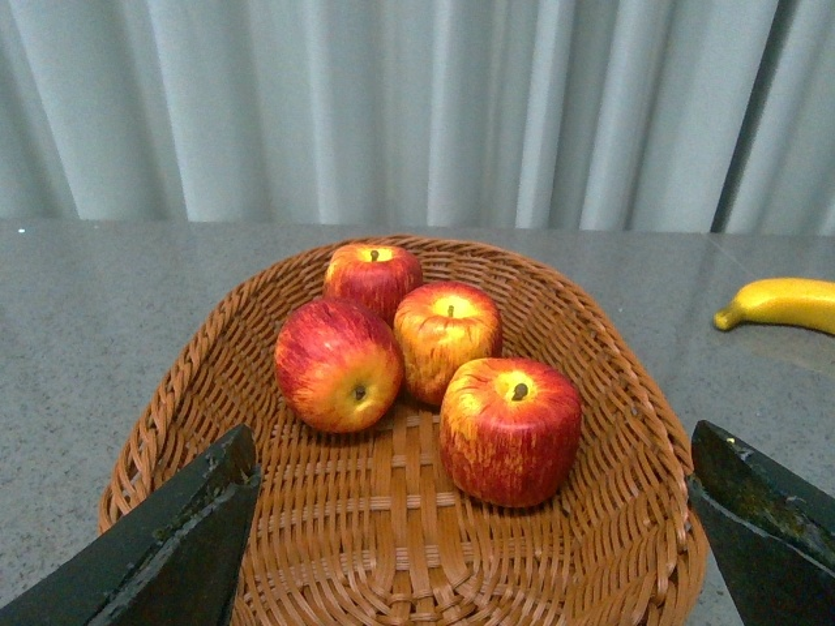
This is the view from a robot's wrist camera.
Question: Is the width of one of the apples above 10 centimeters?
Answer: No

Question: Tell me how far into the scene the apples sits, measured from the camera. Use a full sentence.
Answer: In this image, the depth of the apples is roughly 22.9 centimeters.

